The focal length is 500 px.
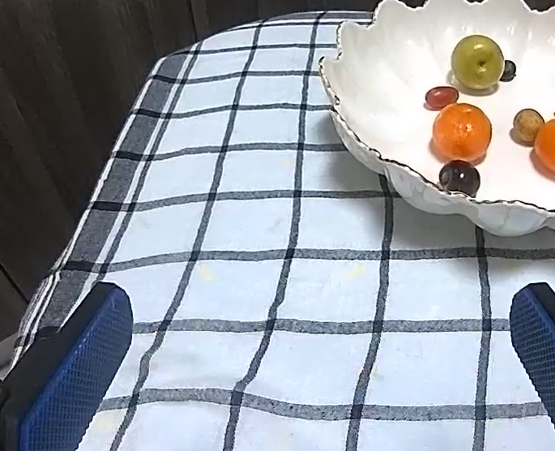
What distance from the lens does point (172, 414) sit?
0.25 metres

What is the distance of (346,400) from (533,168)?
22.1 cm

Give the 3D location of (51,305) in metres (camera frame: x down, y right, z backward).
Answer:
(0.056, -0.148, -0.301)

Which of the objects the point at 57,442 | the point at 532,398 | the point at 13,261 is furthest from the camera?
the point at 13,261

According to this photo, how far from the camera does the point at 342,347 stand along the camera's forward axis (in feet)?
0.89

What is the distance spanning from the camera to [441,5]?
41.5 centimetres

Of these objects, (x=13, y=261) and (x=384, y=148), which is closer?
(x=384, y=148)

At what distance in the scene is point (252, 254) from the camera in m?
0.32

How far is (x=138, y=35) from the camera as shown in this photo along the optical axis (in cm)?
59.1

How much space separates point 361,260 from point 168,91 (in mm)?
257

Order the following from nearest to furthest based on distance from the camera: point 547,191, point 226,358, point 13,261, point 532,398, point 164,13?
1. point 532,398
2. point 226,358
3. point 547,191
4. point 164,13
5. point 13,261

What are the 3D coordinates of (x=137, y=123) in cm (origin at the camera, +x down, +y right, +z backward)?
(-8.5, -12.3, -41.5)

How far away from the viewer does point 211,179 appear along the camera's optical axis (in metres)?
0.37

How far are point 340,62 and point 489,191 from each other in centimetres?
15.0

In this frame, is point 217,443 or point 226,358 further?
point 226,358

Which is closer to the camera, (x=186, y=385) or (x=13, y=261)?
(x=186, y=385)

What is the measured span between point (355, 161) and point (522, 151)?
0.433 ft

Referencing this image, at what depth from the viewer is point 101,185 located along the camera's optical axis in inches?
14.45

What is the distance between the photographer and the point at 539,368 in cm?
9.3

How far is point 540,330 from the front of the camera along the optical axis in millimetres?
93

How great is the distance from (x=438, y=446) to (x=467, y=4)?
0.39 metres

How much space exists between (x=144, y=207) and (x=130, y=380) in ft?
0.44

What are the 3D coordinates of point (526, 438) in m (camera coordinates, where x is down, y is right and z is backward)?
(0.114, 0.122, -0.215)
